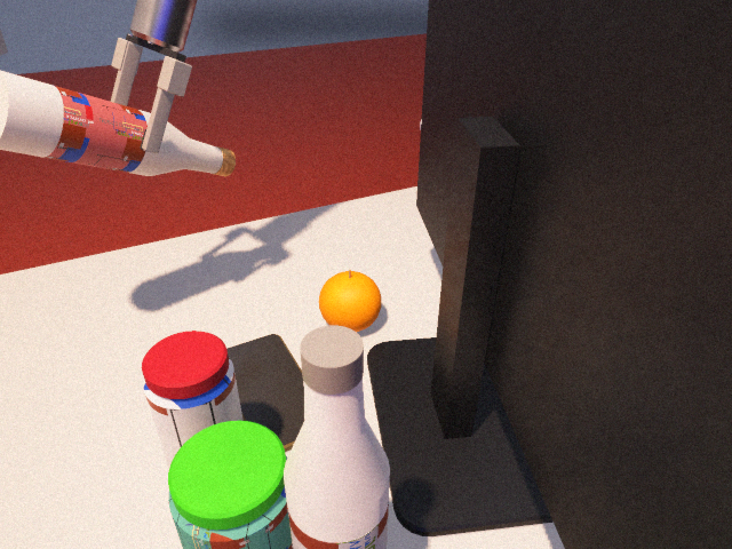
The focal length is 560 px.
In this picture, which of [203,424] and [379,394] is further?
[379,394]

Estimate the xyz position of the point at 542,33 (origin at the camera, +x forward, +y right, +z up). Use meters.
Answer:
(0.304, 0.097, 0.132)

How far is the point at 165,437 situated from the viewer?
0.403 metres

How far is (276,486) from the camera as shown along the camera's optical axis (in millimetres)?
329

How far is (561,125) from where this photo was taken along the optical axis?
0.290 meters

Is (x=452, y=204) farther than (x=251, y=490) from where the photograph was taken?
Yes

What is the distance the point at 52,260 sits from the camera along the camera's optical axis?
6.315ft

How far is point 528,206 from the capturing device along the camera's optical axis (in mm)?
338

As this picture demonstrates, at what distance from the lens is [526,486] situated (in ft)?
1.482

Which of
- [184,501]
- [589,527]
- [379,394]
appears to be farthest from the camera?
[379,394]

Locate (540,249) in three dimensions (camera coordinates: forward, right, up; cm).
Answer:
(32.6, 10.2, 1.4)

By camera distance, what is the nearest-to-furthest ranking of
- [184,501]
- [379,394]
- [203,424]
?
[184,501]
[203,424]
[379,394]

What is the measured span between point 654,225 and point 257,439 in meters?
0.260

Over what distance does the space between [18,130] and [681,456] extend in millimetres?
477

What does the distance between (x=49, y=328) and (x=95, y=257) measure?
0.149 metres

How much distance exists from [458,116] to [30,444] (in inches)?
18.74

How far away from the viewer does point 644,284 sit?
227 millimetres

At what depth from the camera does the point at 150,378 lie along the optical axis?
1.237ft

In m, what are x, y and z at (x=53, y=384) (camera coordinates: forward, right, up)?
(0.558, -0.314, -0.111)

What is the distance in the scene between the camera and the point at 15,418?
1.713ft

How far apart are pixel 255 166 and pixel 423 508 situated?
2.336 m

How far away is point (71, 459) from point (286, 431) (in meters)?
0.187
